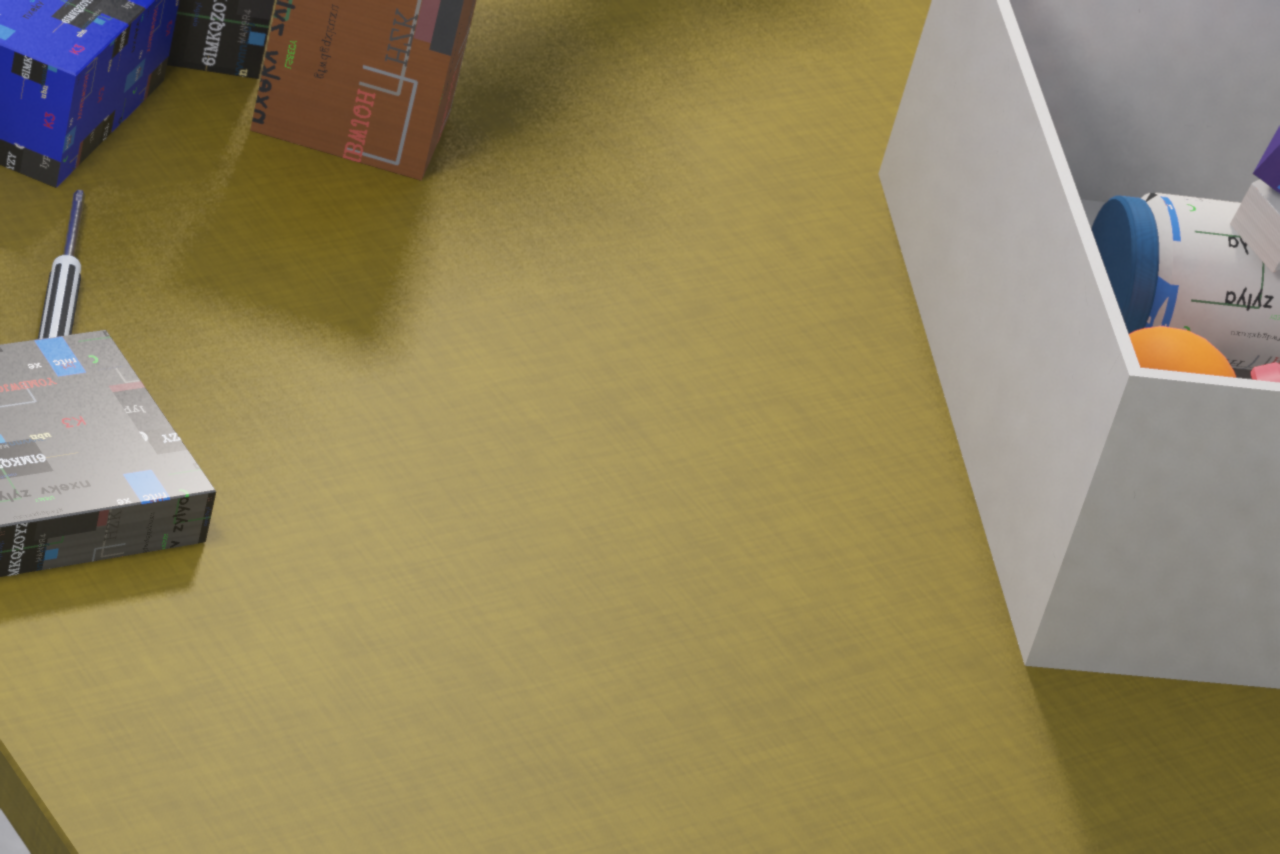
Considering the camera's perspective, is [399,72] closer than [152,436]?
No

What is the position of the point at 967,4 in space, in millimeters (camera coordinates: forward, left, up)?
(2228, -165, 213)

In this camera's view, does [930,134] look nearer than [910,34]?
Yes

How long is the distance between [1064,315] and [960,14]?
0.259m

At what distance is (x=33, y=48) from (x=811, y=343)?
412mm

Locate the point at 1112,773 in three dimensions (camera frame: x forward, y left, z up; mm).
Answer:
(1992, -213, -156)

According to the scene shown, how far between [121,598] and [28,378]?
4.88 inches

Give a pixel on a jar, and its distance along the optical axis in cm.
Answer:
(1190, 274), 220.7 cm

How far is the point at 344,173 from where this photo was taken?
2239 mm

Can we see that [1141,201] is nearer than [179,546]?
No

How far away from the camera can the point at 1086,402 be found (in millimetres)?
1994

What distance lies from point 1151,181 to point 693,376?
34.0cm

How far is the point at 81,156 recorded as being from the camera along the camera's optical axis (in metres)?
2.189

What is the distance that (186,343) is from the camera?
209.4cm

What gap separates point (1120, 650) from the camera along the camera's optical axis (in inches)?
80.42

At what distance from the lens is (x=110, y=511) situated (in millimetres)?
1935

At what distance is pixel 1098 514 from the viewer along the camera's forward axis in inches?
78.33

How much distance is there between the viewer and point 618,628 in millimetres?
1996
